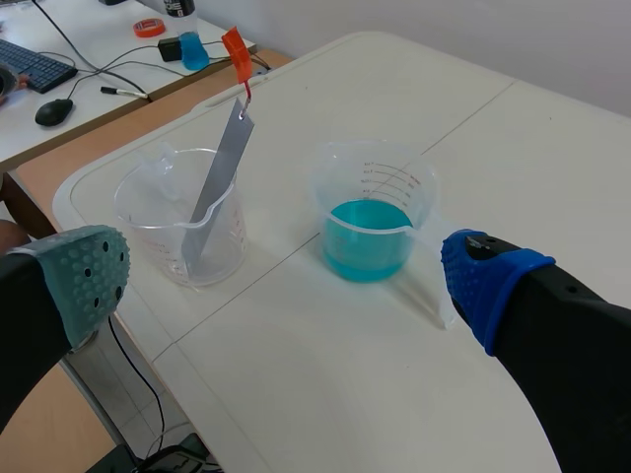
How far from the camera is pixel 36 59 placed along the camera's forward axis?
103.5 cm

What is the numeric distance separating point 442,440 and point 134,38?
4.236 ft

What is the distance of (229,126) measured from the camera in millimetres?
284

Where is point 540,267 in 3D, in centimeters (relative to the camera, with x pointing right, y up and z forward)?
(4.8, -0.7, 8.3)

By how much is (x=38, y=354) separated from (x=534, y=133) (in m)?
0.49

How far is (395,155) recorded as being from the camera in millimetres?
310

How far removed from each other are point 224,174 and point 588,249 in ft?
1.04

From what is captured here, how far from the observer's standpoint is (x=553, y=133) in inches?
17.11

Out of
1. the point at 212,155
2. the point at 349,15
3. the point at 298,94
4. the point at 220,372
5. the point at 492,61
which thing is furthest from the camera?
the point at 349,15

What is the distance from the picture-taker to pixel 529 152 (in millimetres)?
418

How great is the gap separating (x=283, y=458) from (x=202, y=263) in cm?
15.7

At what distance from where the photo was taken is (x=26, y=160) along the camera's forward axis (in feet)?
2.67

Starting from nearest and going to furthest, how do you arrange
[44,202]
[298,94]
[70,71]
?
[298,94]
[44,202]
[70,71]

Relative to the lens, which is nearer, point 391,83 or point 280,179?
point 280,179

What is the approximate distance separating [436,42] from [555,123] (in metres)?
0.36

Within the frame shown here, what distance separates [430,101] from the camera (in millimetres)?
487

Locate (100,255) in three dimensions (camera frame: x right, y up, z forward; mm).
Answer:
(-56, -5, 96)

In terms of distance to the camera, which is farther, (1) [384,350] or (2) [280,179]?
(2) [280,179]

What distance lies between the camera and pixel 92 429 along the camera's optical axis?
474 millimetres

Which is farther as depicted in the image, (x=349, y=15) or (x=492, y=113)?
(x=349, y=15)

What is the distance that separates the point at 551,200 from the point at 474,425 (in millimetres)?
234

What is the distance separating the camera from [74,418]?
48.3 centimetres

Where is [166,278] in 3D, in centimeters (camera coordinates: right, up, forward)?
(-13.8, -3.9, 34.2)
